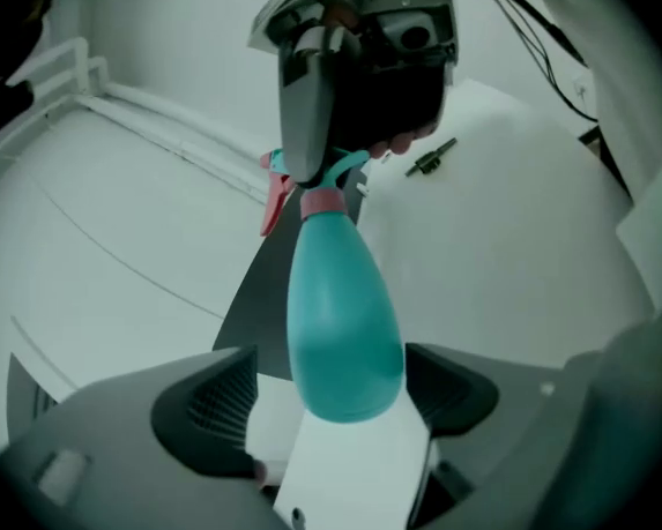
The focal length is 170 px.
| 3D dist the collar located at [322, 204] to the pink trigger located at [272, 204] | 5.3 centimeters |
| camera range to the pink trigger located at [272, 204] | 12.6 centimeters |
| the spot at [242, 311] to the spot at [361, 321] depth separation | 25.3 centimeters |
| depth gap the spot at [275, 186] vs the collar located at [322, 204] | 2.7 centimeters |
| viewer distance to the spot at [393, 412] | 22.1 centimeters |
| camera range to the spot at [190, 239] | 51.8 centimeters |
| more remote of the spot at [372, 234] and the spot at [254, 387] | the spot at [372, 234] |
